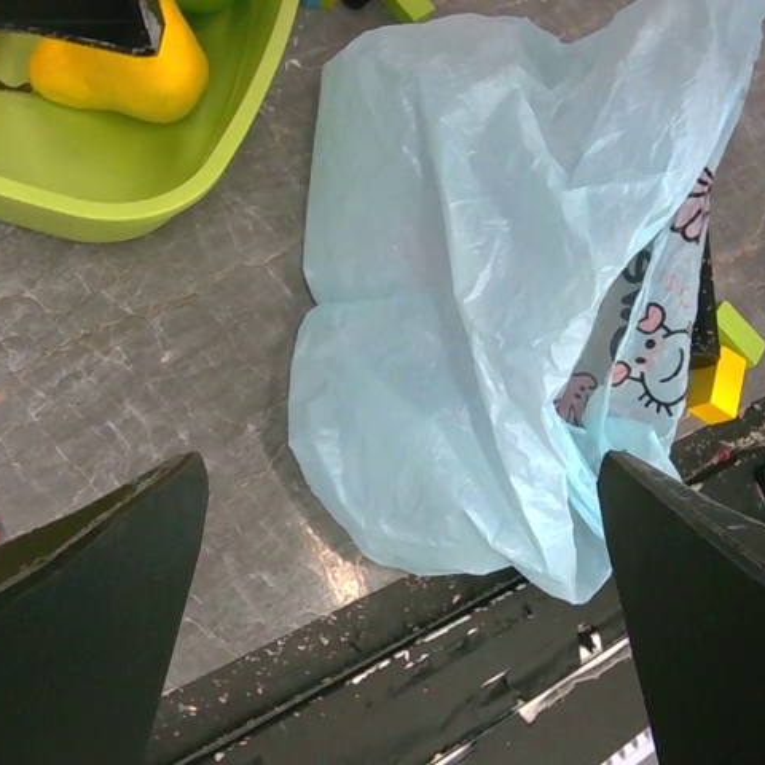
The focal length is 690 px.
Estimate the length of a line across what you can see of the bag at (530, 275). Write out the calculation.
True span ≈ 23.6 cm
Endpoints: (307, 234), (694, 305)
Span in pixels = √((694 − 307)² + (305 − 234)²) = 393 px
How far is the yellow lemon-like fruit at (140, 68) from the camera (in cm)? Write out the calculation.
True span ≈ 8.5 cm
Endpoints: (49, 99), (201, 49)
Span in pixels = √((201 − 49)² + (99 − 49)²) = 160 px
Depth = focal length × true span / span in pixels = 690 × 8.5 / 160 = 36.7 cm
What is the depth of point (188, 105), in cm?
37.6
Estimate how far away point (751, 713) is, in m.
0.085
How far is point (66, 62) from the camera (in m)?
0.352
